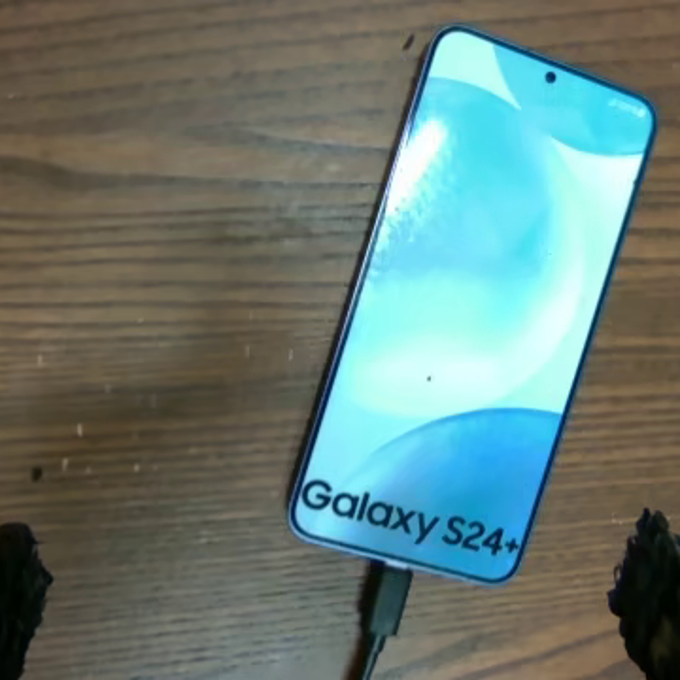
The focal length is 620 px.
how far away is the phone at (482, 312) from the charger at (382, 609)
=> 9.5 centimetres
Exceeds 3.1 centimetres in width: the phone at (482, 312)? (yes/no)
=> yes
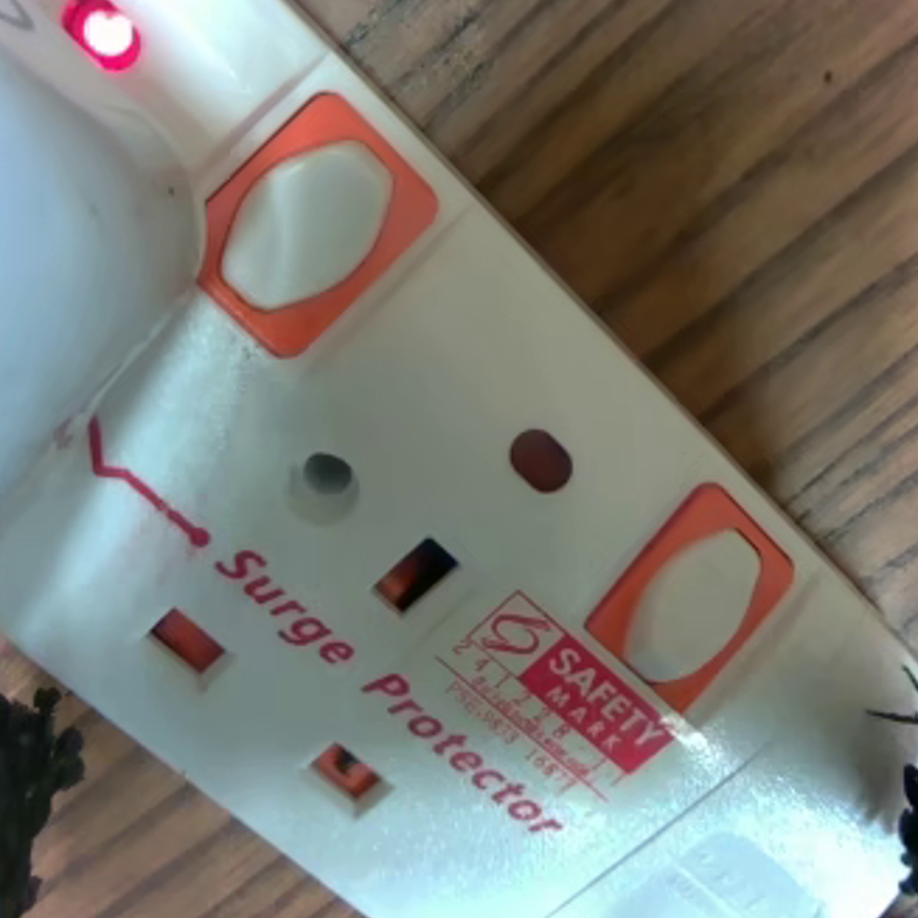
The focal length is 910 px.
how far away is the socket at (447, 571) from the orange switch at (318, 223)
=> 3.6 centimetres
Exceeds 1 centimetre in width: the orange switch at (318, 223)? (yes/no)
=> yes
